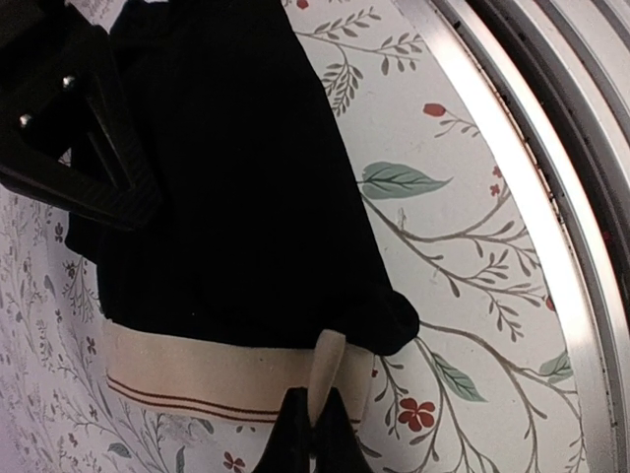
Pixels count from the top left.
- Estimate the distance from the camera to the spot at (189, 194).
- Around 15.1 centimeters
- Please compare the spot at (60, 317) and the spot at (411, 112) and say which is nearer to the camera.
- The spot at (411, 112)
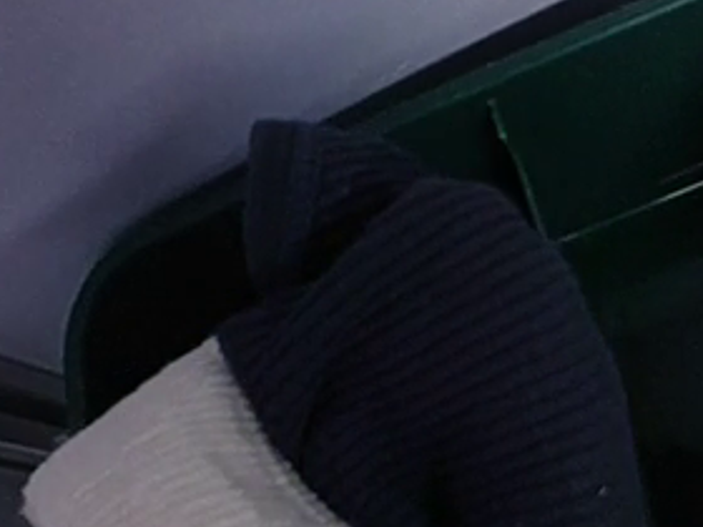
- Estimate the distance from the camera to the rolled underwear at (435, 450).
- Around 8.8 centimeters
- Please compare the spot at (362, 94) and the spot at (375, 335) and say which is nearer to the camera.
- The spot at (375, 335)
